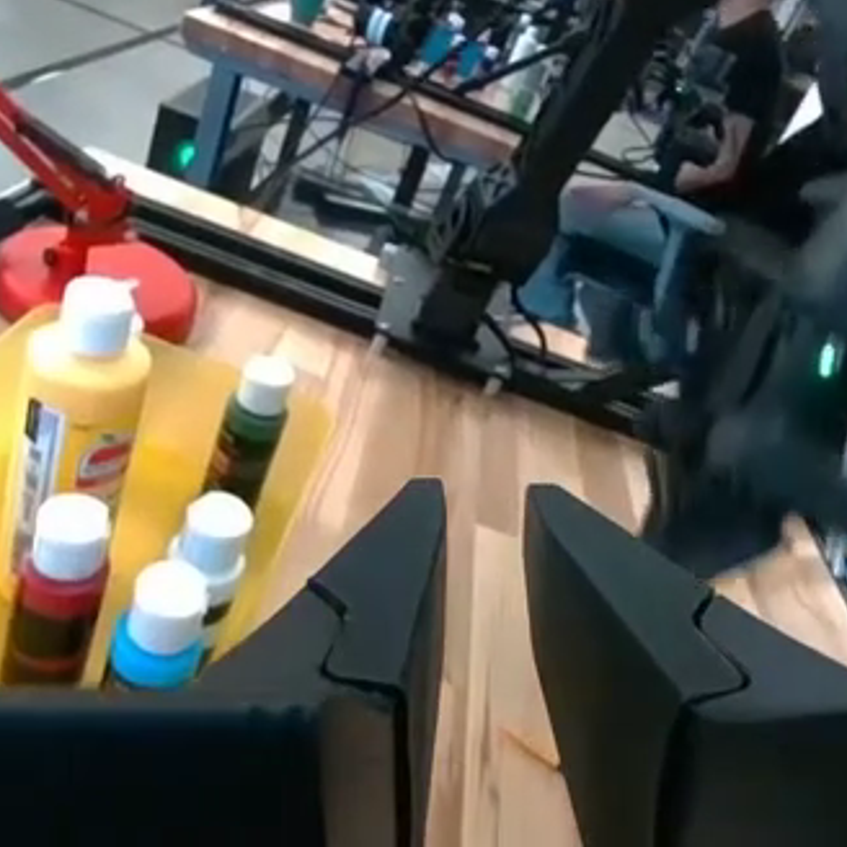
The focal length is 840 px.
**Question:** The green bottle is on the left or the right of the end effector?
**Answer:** Left.

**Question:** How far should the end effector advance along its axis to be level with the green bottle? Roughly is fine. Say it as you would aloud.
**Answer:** Three hundred twenty-one millimetres.

